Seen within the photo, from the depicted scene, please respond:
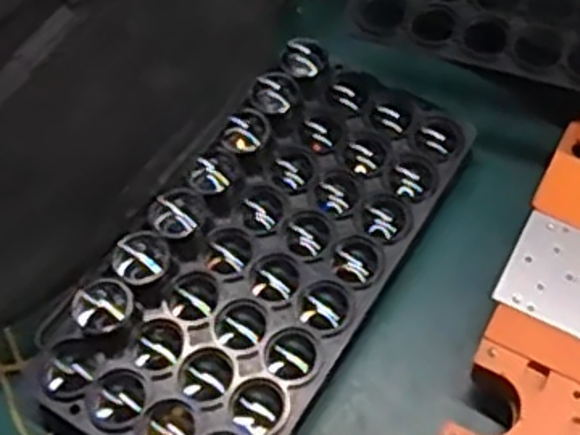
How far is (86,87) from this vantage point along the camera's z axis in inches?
16.50

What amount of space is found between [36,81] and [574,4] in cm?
24.3

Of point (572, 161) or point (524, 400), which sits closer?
point (524, 400)

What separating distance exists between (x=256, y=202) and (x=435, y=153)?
0.083 meters

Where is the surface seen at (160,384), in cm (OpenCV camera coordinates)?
(-4.9, 6.3, 36.9)

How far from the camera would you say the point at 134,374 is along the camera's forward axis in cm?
37.1

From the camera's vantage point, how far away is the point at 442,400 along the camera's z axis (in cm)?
38.8

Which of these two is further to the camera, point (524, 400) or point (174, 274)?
point (174, 274)

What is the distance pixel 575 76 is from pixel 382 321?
134mm

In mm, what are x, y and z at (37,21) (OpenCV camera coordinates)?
(-117, -92, 439)

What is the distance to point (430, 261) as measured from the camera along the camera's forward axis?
41.4 centimetres

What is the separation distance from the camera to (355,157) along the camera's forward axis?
0.415 metres

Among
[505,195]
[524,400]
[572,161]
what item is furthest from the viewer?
[505,195]

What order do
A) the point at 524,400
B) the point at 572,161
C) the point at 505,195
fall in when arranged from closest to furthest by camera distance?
the point at 524,400 → the point at 572,161 → the point at 505,195

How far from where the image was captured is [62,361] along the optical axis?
0.377 meters

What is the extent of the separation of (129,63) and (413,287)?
162 millimetres

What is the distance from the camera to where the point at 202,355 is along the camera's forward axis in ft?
1.221

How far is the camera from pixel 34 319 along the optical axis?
0.405 metres

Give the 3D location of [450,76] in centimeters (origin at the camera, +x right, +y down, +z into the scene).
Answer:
(8.2, -7.2, 46.6)

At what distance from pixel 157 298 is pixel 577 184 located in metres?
0.180

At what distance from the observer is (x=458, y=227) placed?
0.420 meters

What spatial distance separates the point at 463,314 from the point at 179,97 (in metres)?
0.157
